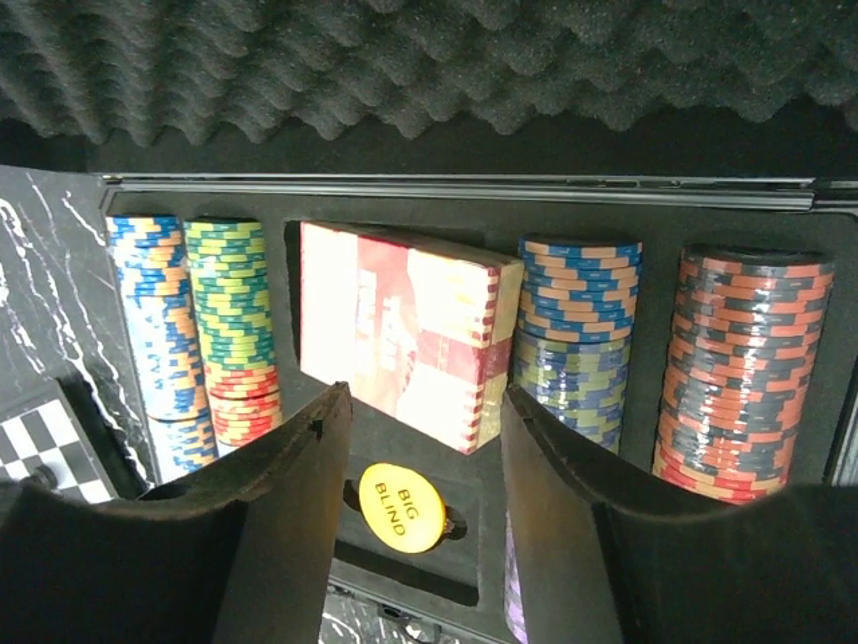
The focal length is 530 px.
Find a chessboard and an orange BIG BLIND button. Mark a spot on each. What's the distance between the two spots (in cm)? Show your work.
Chessboard: at (43, 432), depth ~ 43.1 cm
Orange BIG BLIND button: at (404, 510), depth ~ 25.8 cm
Offset in the image plane ~ 30.8 cm
Depth offset = 43.1 - 25.8 = 17.3 cm
Total distance = sqrt(offset in the image plane**2 + depth offset**2) = sqrt(30.8**2 + 17.3**2) = 35.3 cm
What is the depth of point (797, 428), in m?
0.154
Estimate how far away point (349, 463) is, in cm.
26.4
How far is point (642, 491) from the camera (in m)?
0.075
